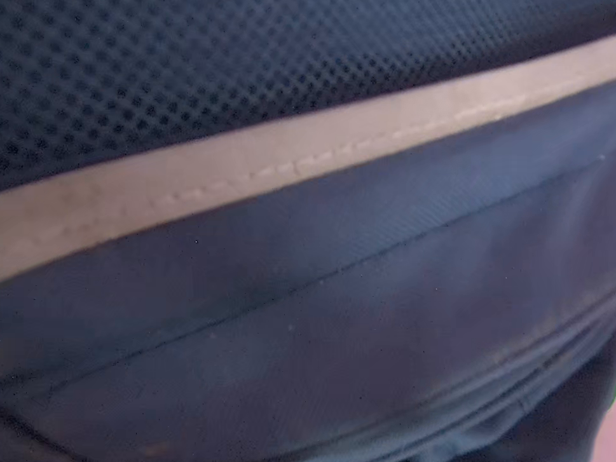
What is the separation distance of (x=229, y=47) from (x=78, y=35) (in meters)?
0.017

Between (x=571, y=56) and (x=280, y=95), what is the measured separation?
6.1cm

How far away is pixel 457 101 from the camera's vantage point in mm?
73

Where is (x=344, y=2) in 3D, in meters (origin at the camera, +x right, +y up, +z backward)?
(0.005, 0.029, -0.064)

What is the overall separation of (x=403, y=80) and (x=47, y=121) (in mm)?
49

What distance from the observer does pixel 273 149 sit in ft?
0.207

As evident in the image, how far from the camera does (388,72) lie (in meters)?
0.068

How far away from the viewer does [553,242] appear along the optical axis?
3.77 inches

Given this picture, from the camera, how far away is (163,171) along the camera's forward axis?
0.059m

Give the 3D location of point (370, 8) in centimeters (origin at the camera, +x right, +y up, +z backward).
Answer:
(0.9, 2.9, -6.5)

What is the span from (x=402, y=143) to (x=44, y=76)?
0.160ft

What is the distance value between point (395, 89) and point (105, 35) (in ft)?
0.130

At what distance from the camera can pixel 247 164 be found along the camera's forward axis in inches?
2.46

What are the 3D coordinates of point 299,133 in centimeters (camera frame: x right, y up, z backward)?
(-0.1, 1.3, -6.4)

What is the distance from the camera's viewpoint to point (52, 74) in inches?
2.14

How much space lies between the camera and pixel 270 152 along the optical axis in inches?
2.48

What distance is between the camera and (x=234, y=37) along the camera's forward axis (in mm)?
59
